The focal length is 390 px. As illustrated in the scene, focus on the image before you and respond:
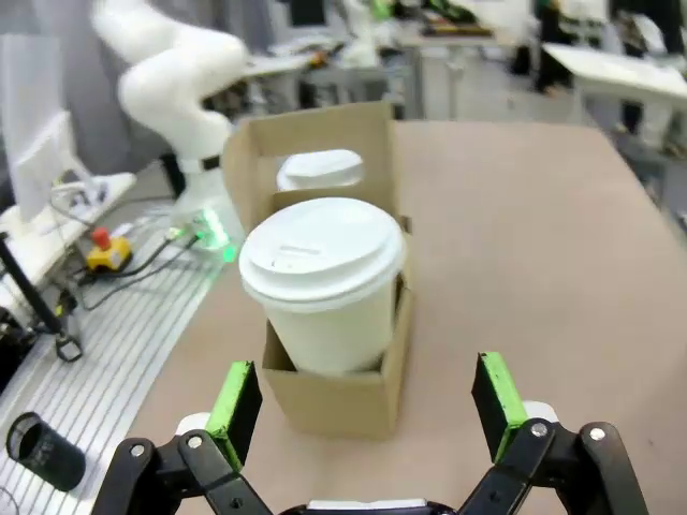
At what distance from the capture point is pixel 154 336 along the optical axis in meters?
0.612

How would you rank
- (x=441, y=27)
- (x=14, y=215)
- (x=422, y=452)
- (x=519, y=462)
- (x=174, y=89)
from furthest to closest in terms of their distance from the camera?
(x=441, y=27)
(x=14, y=215)
(x=174, y=89)
(x=422, y=452)
(x=519, y=462)

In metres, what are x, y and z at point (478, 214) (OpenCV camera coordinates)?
(0.178, -0.069, 0.492)

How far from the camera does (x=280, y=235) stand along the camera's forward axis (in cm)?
20.6

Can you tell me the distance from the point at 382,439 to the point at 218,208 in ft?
1.860

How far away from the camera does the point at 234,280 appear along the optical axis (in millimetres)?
465

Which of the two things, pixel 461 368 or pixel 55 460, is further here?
pixel 55 460

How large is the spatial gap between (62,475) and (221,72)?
69.6cm

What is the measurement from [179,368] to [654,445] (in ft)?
1.476

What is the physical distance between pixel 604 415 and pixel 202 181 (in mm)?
702

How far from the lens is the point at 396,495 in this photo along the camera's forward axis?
0.249 metres

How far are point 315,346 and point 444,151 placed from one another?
0.531m

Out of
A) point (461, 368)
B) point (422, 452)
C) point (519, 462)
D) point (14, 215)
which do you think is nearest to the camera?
point (519, 462)

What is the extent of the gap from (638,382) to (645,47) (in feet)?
9.615

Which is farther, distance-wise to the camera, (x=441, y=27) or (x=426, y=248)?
(x=441, y=27)

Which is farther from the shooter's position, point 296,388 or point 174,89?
point 174,89

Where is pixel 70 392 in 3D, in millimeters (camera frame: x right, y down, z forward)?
(-469, 217, 532)

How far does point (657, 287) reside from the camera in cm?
34.1

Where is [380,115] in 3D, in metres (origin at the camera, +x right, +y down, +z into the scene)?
(0.023, -0.095, 0.233)

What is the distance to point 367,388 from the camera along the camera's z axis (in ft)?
0.805

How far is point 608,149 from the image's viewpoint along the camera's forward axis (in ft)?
1.959

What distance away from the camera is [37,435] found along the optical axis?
37.6cm

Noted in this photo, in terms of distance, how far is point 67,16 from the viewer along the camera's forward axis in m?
2.129
